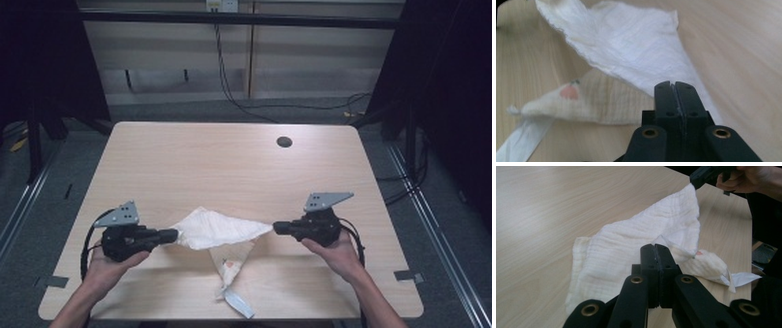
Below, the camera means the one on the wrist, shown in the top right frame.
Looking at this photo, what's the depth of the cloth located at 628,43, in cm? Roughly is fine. around 26 cm
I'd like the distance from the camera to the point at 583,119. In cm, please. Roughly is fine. around 21 cm
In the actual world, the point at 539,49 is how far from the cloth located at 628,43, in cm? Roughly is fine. around 15 cm
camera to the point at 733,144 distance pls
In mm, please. around 61 mm
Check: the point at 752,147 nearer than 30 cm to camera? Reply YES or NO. YES
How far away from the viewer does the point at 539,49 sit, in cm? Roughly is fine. around 33 cm
